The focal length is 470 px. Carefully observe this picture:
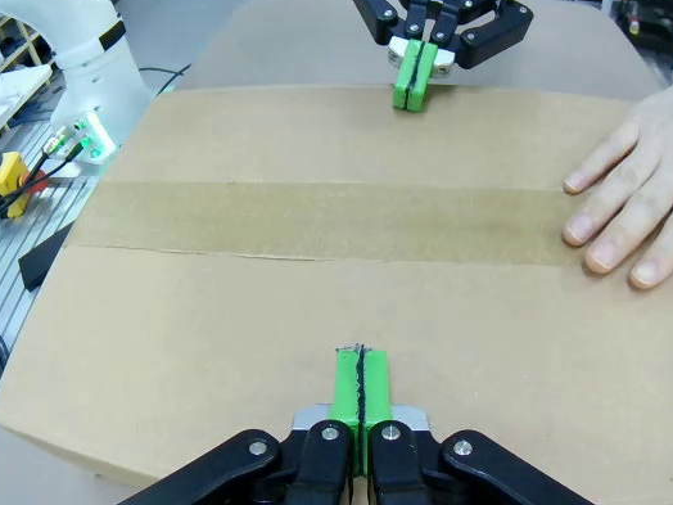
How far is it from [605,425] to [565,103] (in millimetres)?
205

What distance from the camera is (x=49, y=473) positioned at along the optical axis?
24.6 centimetres

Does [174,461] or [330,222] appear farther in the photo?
[330,222]

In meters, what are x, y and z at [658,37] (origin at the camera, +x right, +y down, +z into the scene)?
(1.852, -1.231, 2.026)

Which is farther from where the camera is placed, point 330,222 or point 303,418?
point 330,222

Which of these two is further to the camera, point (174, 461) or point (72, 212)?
point (72, 212)

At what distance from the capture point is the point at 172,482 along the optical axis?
0.278ft

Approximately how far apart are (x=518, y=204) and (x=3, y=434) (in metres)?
0.37

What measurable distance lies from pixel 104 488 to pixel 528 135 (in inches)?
13.07

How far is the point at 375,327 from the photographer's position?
0.17m

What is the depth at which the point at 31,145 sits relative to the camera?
752mm

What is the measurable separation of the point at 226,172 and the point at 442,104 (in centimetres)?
13.3

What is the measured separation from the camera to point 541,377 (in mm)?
151

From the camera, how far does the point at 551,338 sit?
0.16 m

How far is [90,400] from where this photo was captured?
0.16 meters

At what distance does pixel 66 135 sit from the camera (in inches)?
25.05

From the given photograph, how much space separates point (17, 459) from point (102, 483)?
0.08 m

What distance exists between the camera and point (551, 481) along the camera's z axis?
8.0cm

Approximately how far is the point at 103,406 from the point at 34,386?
0.04m

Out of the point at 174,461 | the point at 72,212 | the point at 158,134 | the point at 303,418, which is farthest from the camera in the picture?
the point at 72,212

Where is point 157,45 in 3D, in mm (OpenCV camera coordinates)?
(-1111, -1281, 2556)

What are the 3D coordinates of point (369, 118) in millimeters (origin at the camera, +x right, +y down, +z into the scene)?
(19, -78, 264)

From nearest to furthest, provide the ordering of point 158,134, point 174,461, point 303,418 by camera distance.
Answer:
point 303,418 → point 174,461 → point 158,134
